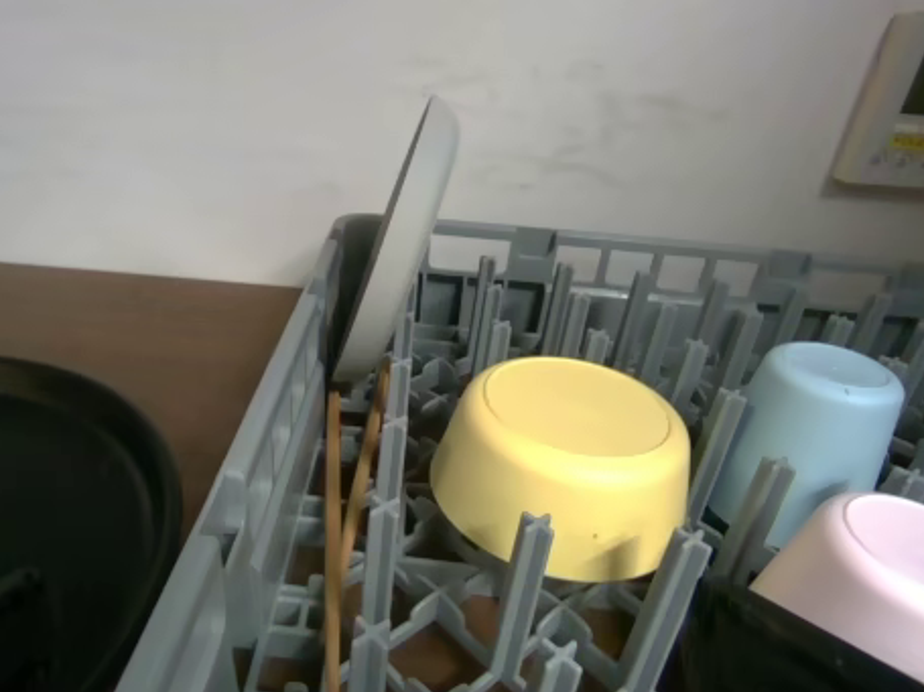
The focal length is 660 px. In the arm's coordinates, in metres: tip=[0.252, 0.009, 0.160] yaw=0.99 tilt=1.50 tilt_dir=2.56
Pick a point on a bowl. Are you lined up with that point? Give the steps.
Bowl: pixel (567, 457)
Where the gripper would land if it went straight down: below the image
Offset right in the image: about 0.081 m
Offset up in the image: about 0.143 m
Image right, in the arm's axes = (cos(yaw), sin(yaw)) = (cos(0.99), sin(0.99)) = (0.549, 0.836)
Image up, in the arm's axes = (-sin(yaw), cos(yaw)) = (-0.836, 0.549)
Move = offset right * image right + offset up * image up = 0.081 * (0.549, 0.836) + 0.143 * (-0.836, 0.549) = (-0.075, 0.146) m
Target = tip + move = (0.252, 0.009) + (-0.075, 0.146) = (0.177, 0.155) m
Distance to move = sqrt((-0.075)^2 + 0.146^2) = 0.164 m
Lined up (within 0.02 m)? 0.164 >= 0.02, so no
